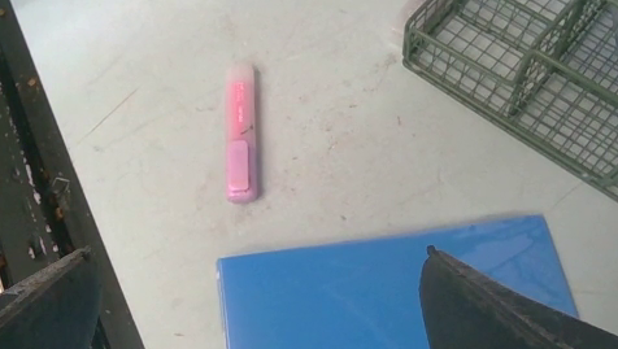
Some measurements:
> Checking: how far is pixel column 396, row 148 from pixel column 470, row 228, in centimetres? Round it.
8 cm or so.
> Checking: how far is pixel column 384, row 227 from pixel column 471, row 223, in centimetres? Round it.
6 cm or so.
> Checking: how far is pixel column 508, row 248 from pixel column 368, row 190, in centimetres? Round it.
10 cm or so.
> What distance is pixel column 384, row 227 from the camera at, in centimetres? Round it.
40 cm from the camera.
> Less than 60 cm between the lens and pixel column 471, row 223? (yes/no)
yes
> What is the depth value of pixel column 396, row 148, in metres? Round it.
Its depth is about 0.43 m.
